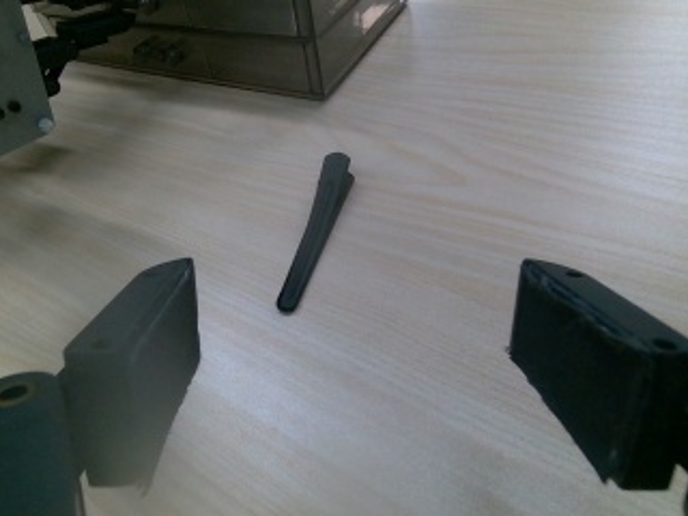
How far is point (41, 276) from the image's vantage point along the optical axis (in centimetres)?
20.2

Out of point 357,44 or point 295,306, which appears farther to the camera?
point 357,44

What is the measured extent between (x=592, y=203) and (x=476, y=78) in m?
0.104

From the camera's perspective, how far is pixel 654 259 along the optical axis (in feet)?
0.574

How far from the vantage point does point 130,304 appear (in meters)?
0.076

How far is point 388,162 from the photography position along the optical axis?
22.5 cm

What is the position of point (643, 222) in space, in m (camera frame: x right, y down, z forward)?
(0.114, -0.014, 0.186)

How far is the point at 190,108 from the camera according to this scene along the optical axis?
277 millimetres

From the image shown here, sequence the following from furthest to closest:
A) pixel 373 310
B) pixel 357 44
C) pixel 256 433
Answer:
pixel 357 44, pixel 373 310, pixel 256 433

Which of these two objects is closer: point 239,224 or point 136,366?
point 136,366

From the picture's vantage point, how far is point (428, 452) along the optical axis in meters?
0.141

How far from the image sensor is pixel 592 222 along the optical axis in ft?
0.619

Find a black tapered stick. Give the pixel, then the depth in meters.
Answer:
(317,228), 0.198 meters

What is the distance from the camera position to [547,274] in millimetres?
89

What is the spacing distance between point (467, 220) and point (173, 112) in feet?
0.616

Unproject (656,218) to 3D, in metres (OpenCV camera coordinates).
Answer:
(0.120, -0.015, 0.187)

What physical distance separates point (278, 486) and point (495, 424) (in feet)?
0.223

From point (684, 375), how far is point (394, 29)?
292 mm
